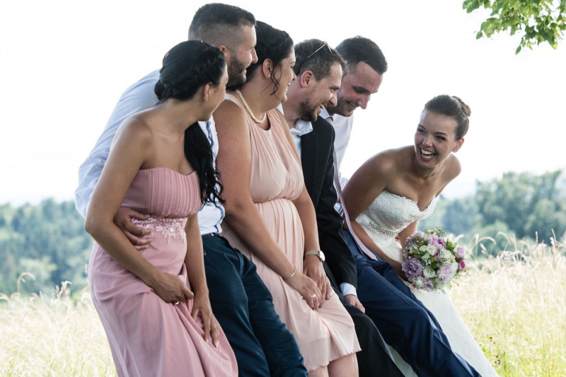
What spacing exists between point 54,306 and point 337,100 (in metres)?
5.34

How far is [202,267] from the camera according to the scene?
6496 mm

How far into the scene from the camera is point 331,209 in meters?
9.41

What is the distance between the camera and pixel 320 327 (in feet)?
24.3

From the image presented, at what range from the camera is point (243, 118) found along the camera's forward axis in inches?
297

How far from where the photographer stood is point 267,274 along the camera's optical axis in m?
7.55

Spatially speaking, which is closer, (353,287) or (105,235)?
(105,235)

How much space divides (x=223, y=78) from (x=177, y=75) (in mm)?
196

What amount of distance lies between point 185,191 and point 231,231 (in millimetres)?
1474

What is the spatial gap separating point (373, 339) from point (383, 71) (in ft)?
10.8

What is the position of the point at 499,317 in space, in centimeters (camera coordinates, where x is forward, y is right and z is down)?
(1473, 209, 125)

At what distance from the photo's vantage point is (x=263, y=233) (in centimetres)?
747

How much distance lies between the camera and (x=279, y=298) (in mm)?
7488

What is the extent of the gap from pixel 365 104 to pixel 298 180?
108 inches

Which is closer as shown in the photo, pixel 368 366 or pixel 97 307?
pixel 97 307

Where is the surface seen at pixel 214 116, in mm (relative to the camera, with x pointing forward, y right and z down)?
(7441, -337, -352)

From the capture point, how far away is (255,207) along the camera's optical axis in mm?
7461

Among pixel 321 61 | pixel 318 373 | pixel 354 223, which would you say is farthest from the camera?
pixel 354 223

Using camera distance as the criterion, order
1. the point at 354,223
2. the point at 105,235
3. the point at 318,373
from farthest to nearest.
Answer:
the point at 354,223
the point at 318,373
the point at 105,235

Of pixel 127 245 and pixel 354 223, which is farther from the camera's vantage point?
pixel 354 223

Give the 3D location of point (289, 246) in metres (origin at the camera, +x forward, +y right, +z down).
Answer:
(7.98, 0.04, 0.30)

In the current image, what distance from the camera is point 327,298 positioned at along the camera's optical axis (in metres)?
7.96

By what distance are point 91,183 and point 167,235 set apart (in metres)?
0.74
